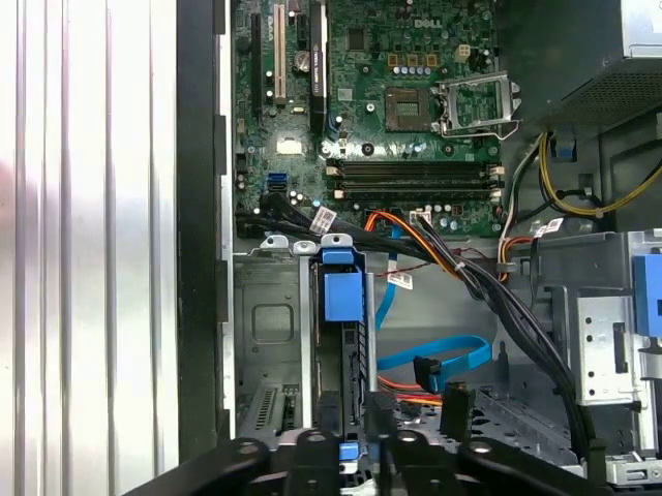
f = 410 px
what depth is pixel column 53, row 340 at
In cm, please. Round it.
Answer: 36 cm
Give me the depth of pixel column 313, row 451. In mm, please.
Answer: 103 mm
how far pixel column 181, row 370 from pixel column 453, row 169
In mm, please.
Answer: 286 mm
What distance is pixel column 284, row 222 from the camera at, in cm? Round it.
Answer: 31 cm
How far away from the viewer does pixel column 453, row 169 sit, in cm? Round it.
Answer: 37 cm
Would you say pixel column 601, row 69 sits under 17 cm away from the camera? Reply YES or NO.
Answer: NO
